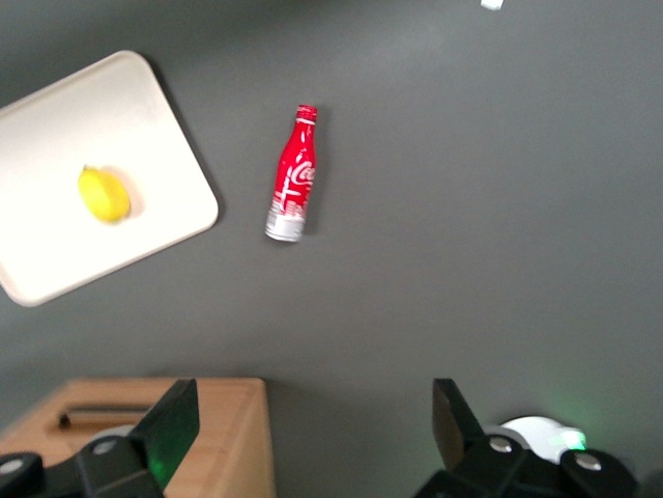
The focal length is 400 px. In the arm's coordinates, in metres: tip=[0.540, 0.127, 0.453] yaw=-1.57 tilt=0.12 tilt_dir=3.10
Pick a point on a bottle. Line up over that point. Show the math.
Bottle: pixel (295, 171)
Where the gripper would land: (331, 213)
Error right in the image ≈ -0.046 m
Error up in the image ≈ 0.063 m
Image right, in the arm's axes = (cos(yaw), sin(yaw)) = (cos(-1.57), sin(-1.57)) = (0.001, -1.000)
Image up, in the arm's axes = (-sin(yaw), cos(yaw)) = (1.000, 0.001)
Move = error right × image right + error up × image up = -0.046 × (0.001, -1.000) + 0.063 × (1.000, 0.001) = (0.063, 0.046) m
Goal = tip + move = (0.540, 0.127) + (0.063, 0.046) = (0.603, 0.173) m
Distance to move = √(0.063² + 0.046²) = 0.078 m
Lined up before the move (within 0.02 m)? 0.078 ≥ 0.02, so no
